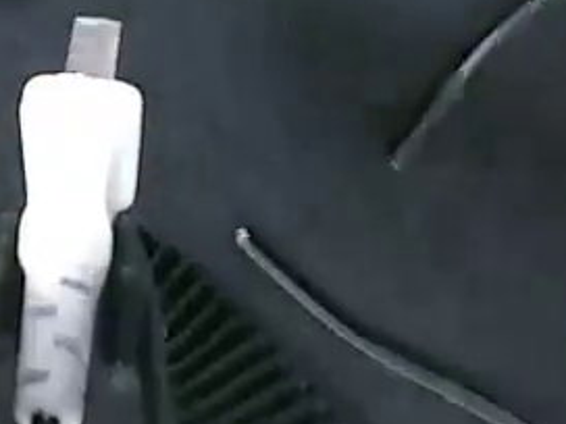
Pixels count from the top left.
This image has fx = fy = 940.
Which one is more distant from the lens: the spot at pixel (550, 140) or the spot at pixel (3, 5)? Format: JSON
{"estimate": "spot at pixel (550, 140)"}
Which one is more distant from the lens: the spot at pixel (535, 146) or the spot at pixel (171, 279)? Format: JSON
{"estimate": "spot at pixel (535, 146)"}
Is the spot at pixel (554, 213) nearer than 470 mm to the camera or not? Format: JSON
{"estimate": true}
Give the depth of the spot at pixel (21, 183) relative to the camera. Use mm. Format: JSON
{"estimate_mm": 196}
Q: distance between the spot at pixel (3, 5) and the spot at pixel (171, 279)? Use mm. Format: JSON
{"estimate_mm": 85}
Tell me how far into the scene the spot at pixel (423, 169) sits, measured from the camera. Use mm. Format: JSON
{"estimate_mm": 205}
